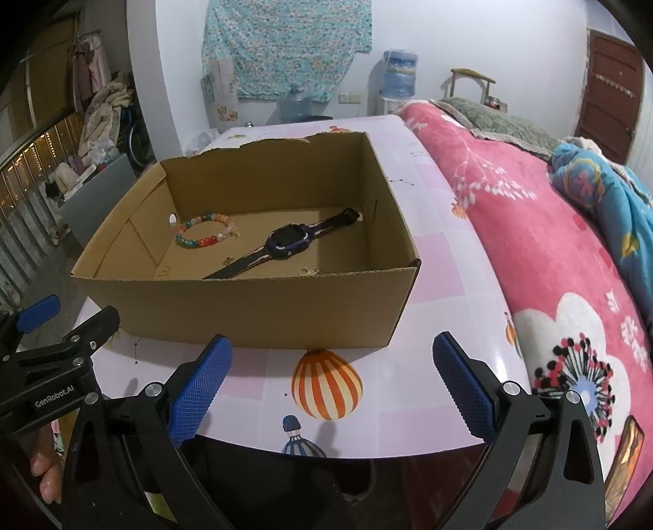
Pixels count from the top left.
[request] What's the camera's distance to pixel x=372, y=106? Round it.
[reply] 1.68 m.
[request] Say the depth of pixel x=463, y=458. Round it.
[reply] 0.13 m.
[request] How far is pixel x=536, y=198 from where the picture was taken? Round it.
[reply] 0.32 m.
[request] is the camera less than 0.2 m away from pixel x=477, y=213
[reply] No.
